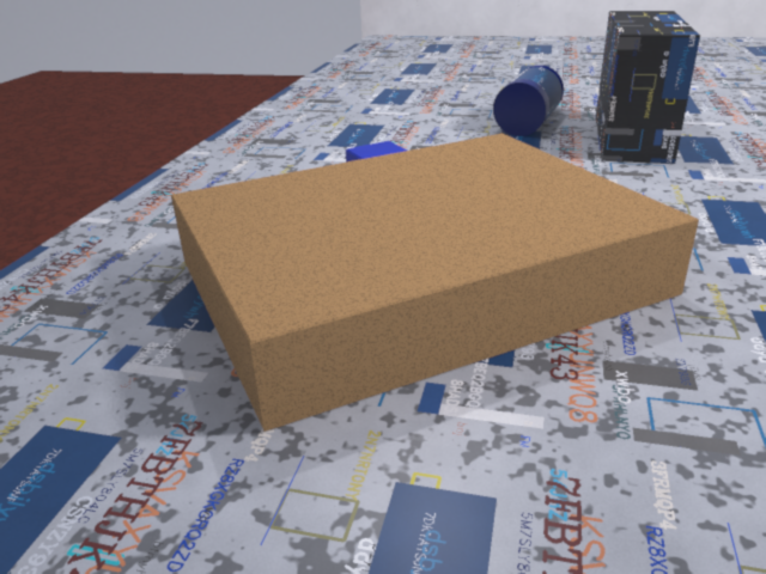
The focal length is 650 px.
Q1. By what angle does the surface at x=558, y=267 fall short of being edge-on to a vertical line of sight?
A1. 0°.

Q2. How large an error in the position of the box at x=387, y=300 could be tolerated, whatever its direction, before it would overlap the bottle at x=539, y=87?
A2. 149 millimetres.

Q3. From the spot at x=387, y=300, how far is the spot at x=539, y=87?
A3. 415 millimetres.

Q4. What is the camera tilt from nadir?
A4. 60°.

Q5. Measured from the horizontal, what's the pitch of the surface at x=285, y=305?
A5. 0°.

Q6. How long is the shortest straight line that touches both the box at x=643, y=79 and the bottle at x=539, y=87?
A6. 35 millimetres.

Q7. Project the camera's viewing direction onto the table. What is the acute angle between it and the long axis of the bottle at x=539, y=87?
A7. 26°.

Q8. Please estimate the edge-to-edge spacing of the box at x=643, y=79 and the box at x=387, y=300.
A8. 120 millimetres.

